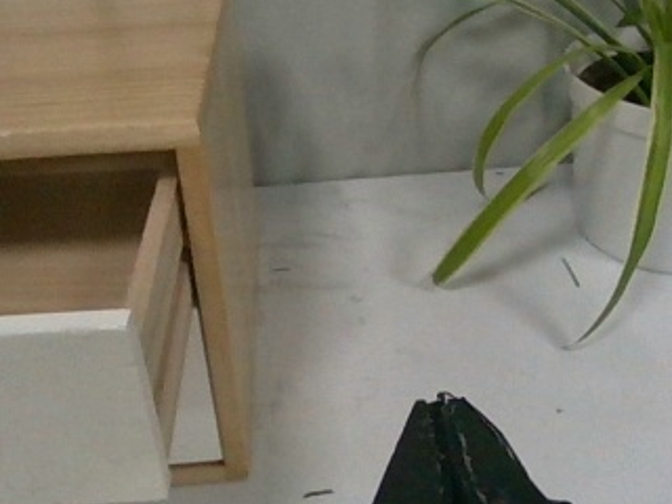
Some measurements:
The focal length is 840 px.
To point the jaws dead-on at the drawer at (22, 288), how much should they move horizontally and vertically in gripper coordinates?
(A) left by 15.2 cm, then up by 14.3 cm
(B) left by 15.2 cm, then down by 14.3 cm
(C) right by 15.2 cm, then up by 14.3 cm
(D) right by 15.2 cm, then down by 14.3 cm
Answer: B
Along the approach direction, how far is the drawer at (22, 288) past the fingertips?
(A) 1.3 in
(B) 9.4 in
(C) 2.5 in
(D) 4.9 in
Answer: B
